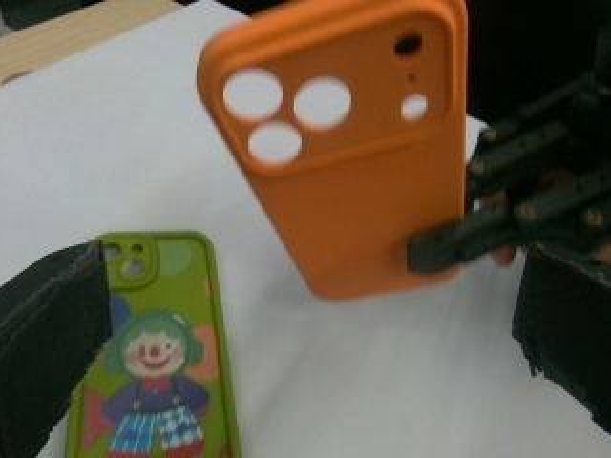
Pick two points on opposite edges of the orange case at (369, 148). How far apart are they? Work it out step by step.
True size ≈ 7.6 cm
Edges: (231, 148), (463, 148)
Size in pixels = 463 - 231 = 232 px
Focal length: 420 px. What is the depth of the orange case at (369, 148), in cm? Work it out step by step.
Distance from the camera = focal length * true size / size in pixels = 420 * 7.6 / 232 = 13.8 cm
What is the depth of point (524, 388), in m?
0.255
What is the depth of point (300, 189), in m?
0.149
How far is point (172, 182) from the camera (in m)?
0.304
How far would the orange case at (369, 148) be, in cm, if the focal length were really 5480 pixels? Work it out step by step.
Distance from the camera = focal length * true size / size in pixels = 5480 * 7.6 / 232 = 179.5 cm
